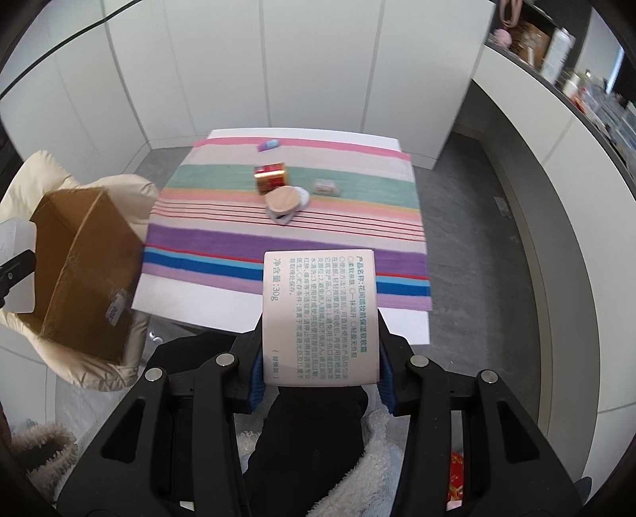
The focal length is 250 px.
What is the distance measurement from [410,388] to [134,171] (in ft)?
5.727

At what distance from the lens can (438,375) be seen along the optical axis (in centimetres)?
6.5

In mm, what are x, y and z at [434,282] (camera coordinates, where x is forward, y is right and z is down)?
(913, 466, 128)

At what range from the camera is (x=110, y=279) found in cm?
31.9

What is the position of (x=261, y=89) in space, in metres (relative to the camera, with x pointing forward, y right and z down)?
(0.952, -0.271, -0.764)

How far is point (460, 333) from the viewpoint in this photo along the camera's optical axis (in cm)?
81.2

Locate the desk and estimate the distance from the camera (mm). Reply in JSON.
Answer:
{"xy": [199, 302], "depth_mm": 382}

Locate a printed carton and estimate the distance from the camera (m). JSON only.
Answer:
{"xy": [318, 314], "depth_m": 0.086}

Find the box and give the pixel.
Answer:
[84,271]

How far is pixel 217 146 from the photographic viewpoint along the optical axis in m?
0.582

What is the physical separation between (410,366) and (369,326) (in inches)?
0.83

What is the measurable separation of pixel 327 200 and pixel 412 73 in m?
0.809

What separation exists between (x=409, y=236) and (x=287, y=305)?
424 mm

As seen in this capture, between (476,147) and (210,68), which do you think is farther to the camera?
(476,147)

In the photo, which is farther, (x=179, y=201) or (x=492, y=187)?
(x=492, y=187)

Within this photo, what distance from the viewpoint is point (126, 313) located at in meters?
0.369

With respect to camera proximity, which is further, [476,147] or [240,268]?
[476,147]

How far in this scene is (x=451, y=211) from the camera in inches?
43.34

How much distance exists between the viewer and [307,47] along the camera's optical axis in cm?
75.5

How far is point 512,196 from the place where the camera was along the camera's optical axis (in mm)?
1142
